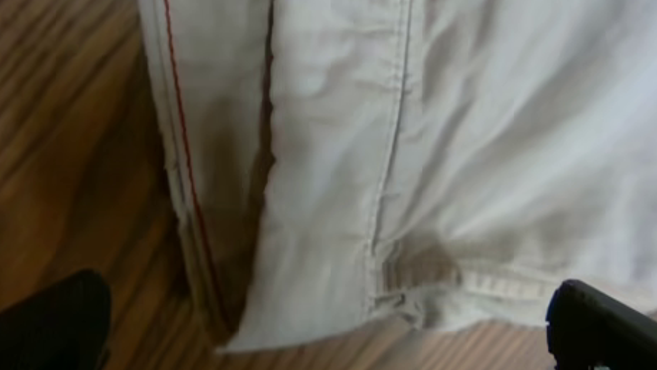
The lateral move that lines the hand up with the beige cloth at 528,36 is 5.9 centimeters to the right.
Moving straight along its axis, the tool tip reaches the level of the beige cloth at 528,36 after 6.7 centimeters.
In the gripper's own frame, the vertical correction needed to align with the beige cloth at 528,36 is 3.7 centimeters up.
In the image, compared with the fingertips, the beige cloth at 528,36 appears higher.
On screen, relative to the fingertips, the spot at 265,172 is higher.
